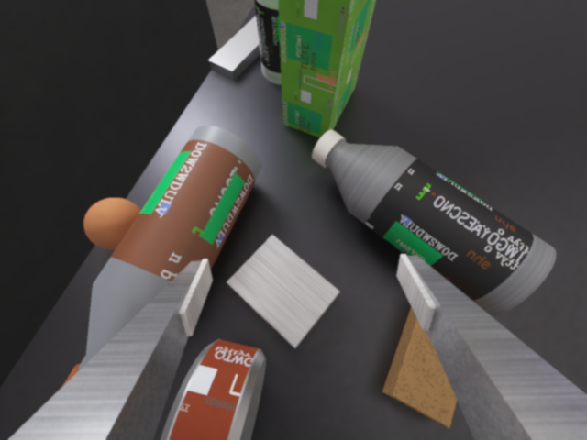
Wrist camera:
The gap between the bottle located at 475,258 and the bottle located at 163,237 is 44mm.
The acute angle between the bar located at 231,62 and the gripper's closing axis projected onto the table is 58°.
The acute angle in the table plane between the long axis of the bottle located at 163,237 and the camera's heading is 20°.
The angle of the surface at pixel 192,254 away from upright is 39°.
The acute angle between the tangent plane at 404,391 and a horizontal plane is 0°.
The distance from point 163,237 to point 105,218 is 65mm.
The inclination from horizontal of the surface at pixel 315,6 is 90°.
